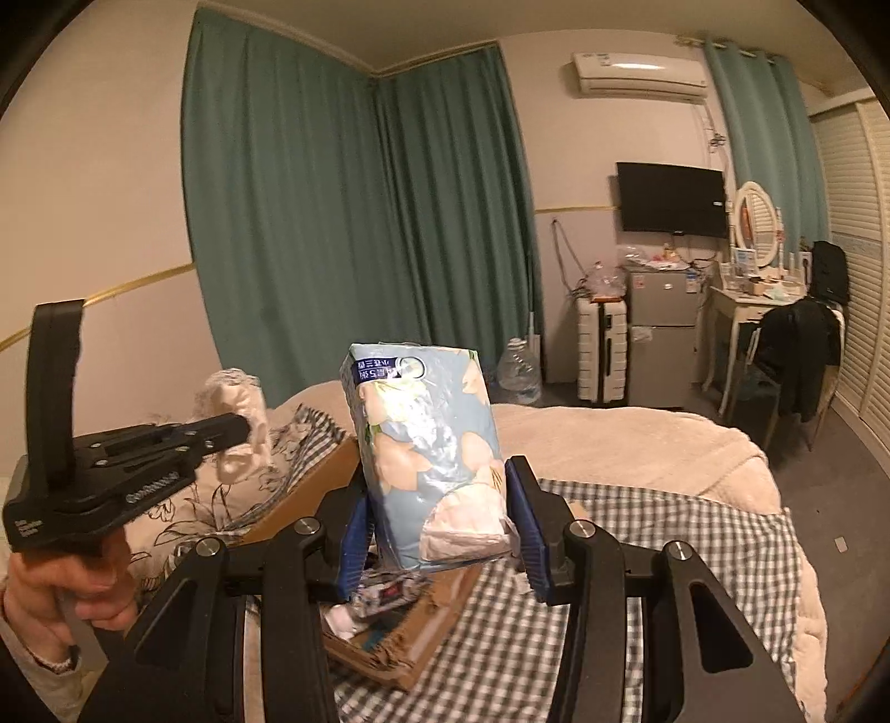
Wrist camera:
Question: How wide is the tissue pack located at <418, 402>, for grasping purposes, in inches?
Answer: I'd say 1.7 inches.

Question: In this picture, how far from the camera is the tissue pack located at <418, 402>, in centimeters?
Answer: That's 10.6 centimeters.

